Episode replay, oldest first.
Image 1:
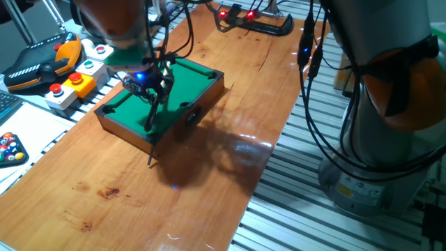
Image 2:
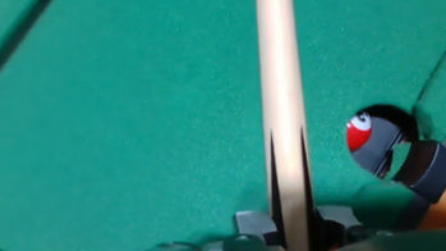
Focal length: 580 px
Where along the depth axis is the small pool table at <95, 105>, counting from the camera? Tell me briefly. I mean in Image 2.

Close to 27.7 centimeters.

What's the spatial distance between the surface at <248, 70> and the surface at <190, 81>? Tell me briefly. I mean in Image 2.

About 2.9 centimeters, straight-line.

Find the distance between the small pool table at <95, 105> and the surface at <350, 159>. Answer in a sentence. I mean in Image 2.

They're about 12.6 centimeters apart.

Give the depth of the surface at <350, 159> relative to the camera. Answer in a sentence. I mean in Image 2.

The camera is 28.3 centimeters from the surface at <350, 159>.

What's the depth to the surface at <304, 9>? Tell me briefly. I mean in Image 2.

Somewhere near 28.8 centimeters.

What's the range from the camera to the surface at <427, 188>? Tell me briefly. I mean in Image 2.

Looks like 26.7 centimeters.

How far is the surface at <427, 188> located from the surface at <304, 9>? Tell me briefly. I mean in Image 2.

Looks like 10.2 centimeters.

